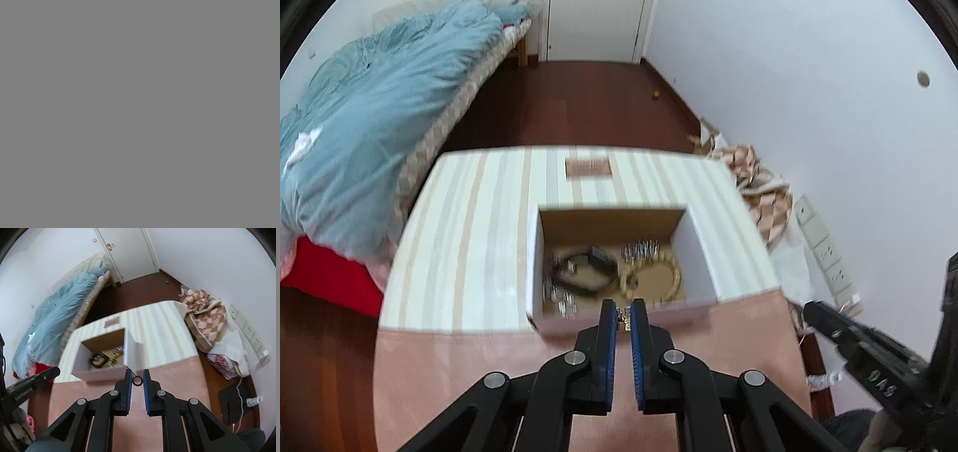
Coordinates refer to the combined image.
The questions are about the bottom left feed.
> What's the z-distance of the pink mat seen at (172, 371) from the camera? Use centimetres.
24.6 cm
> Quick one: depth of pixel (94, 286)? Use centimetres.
109.4 cm
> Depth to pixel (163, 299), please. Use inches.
48.3 in
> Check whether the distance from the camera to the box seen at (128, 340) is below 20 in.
Yes
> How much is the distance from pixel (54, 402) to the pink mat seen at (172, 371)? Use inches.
18.3 in
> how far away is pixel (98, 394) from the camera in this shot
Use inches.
10.5 in
